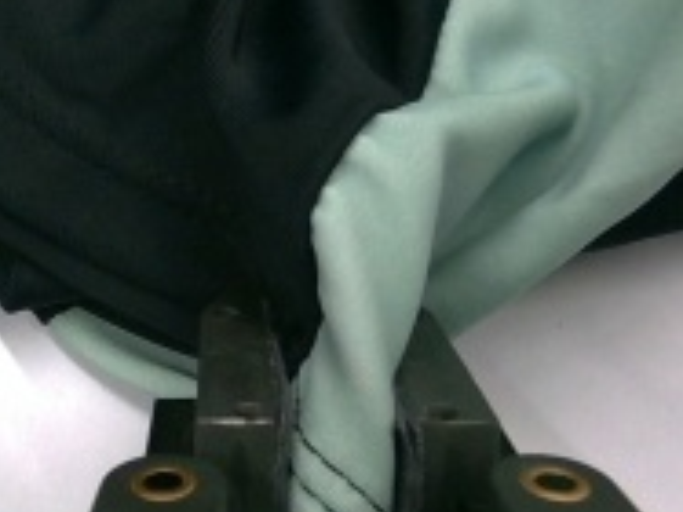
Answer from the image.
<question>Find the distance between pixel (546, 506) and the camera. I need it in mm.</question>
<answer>About 70 mm.</answer>
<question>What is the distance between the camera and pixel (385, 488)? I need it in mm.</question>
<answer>It's roughly 83 mm from the lens.</answer>
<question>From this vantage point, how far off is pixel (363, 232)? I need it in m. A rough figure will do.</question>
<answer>0.09 m from the camera.</answer>
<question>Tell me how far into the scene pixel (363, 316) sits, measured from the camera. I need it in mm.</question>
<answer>Maybe 86 mm.</answer>
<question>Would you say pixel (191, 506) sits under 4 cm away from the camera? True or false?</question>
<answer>False.</answer>
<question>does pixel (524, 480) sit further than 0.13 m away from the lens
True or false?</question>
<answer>False.</answer>
